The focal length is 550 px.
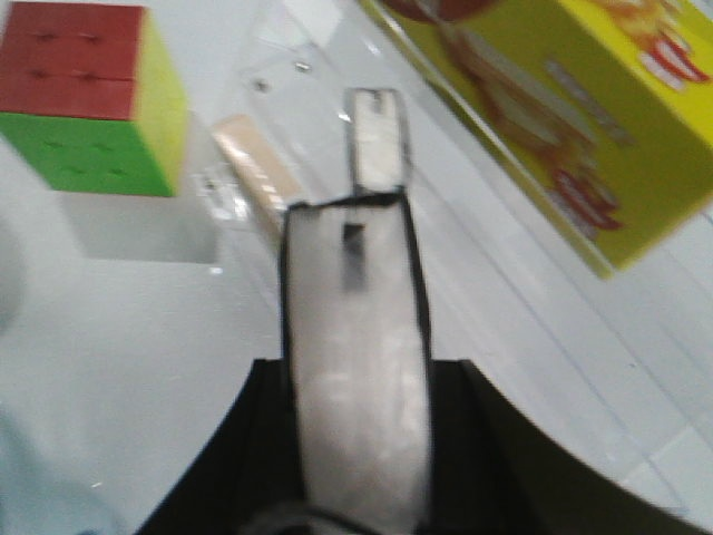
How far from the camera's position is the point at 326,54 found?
45.4 centimetres

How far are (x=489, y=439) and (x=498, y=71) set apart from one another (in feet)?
0.504

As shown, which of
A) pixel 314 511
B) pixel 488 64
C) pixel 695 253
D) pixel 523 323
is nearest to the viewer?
pixel 314 511

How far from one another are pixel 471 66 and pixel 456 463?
0.554ft

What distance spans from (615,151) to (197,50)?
358 mm

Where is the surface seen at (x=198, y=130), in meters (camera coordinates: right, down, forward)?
(-0.115, -0.092, 0.410)

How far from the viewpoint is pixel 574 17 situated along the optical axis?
0.530 feet

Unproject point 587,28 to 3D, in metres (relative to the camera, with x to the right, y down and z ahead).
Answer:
(0.068, -0.065, 0.160)

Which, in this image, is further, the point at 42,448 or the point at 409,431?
the point at 42,448

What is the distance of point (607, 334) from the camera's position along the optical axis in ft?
1.230

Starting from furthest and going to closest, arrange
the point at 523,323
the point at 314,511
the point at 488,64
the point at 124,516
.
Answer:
the point at 523,323 > the point at 124,516 > the point at 488,64 > the point at 314,511

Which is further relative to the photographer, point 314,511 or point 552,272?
point 552,272

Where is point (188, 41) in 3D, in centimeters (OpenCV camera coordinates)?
(-13.1, -17.0, 44.2)

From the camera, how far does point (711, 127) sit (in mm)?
150

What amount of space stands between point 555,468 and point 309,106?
38.6 cm

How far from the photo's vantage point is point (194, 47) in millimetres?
440

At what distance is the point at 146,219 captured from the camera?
15.19 inches

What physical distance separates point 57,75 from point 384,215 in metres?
0.297

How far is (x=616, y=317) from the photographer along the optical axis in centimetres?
38.0

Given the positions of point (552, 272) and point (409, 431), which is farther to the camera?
point (552, 272)

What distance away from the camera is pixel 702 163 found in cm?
15.4

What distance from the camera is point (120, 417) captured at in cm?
33.5
